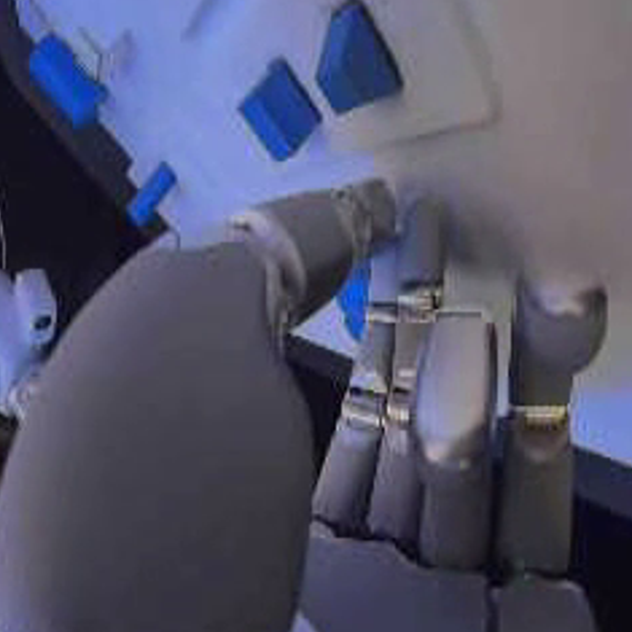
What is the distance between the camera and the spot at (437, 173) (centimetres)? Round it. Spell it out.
eleven centimetres
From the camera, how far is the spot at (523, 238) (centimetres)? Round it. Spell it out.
eleven centimetres
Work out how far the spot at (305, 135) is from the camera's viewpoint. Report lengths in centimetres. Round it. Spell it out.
twelve centimetres
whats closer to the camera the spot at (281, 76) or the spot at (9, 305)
the spot at (281, 76)
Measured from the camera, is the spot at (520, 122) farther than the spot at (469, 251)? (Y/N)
N
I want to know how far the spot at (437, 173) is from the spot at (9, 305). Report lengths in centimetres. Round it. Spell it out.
thirty-seven centimetres
